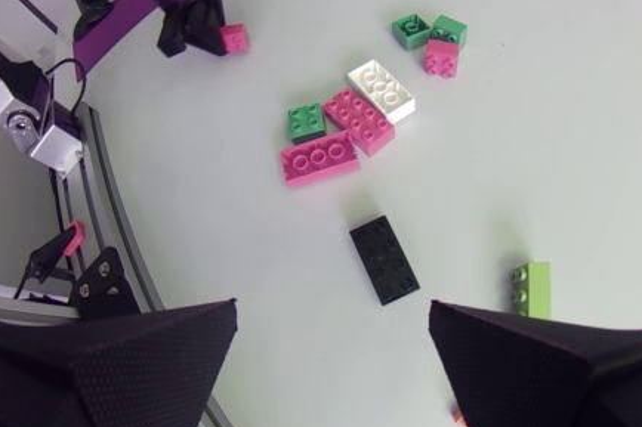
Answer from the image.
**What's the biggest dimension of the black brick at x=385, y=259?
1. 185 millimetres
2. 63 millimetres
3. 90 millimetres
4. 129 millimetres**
2. 63 millimetres

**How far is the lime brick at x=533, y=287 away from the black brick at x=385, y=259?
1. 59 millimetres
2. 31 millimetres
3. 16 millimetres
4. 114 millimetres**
4. 114 millimetres

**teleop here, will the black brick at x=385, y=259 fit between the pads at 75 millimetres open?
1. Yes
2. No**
1. Yes

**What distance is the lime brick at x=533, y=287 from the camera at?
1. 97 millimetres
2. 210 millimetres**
2. 210 millimetres

